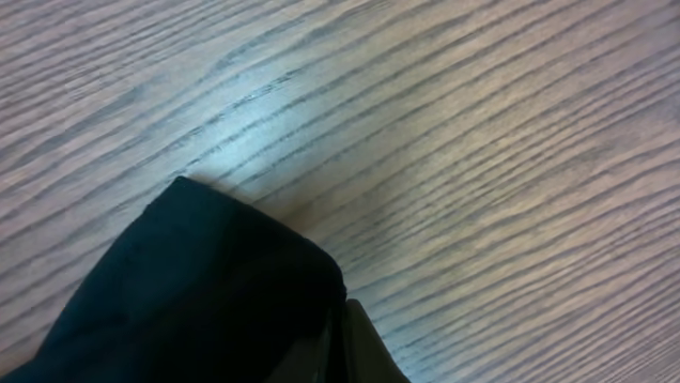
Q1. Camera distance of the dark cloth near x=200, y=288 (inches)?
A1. The camera is 5.9 inches from the dark cloth near x=200, y=288.

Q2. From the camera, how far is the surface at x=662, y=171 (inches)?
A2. Roughly 7.1 inches from the viewpoint.

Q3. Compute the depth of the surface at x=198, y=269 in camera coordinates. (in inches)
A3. About 5.9 inches.

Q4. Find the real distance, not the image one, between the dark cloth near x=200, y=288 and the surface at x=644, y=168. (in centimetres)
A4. It's about 22.6 centimetres.

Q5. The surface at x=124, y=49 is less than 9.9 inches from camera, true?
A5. Yes

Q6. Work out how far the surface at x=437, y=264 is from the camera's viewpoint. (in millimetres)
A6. Estimated at 167 millimetres.

